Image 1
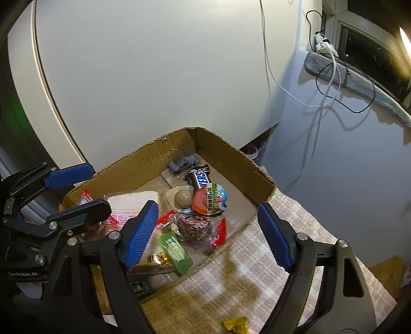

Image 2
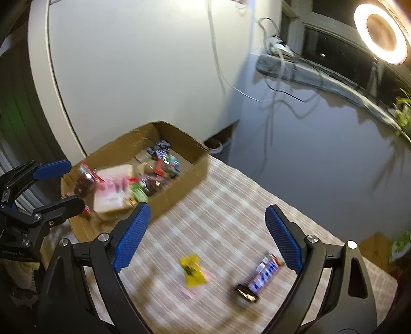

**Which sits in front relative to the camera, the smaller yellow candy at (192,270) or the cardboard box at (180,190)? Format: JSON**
{"result": "smaller yellow candy"}

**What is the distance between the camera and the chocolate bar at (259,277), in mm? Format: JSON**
{"result_mm": 159}

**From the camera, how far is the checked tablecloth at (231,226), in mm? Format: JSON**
{"result_mm": 236}

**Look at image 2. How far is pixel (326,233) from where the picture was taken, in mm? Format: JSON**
{"result_mm": 210}

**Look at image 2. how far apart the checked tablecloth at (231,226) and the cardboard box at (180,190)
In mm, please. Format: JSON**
{"result_mm": 101}

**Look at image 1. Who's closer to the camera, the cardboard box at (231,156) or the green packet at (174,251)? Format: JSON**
{"result": "green packet"}

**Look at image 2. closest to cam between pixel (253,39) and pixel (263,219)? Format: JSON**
{"result": "pixel (263,219)"}

